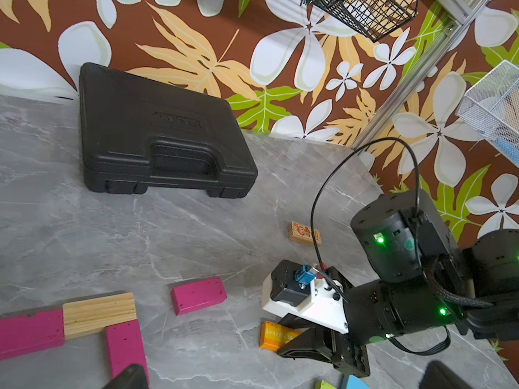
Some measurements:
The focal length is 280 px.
Question: From this vantage point, how far off is the pink block at pixel column 15, row 336?
[1] 205 centimetres
[2] 48 centimetres
[3] 23 centimetres
[4] 99 centimetres
Answer: 3

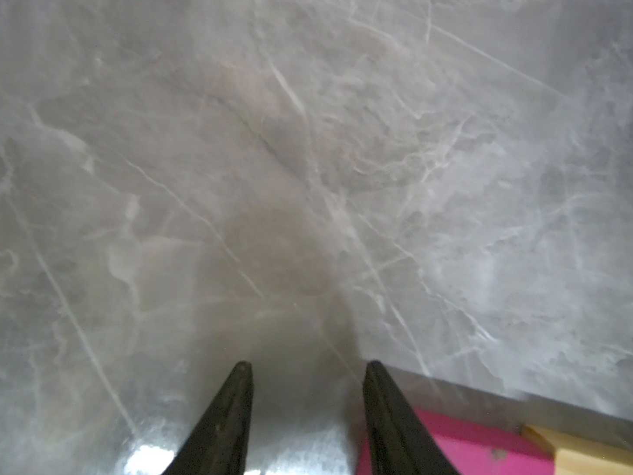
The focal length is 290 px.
Question: From this vantage point, how far off is the pink block?
[1] 4 centimetres
[2] 9 centimetres
Answer: 2

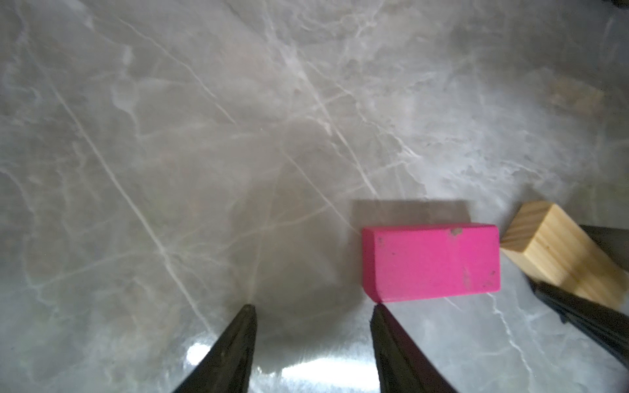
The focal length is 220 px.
Question: From this vantage point, how far off is the plain wood block at pixel column 547, row 244?
[1] 10 centimetres
[2] 21 centimetres
Answer: 1

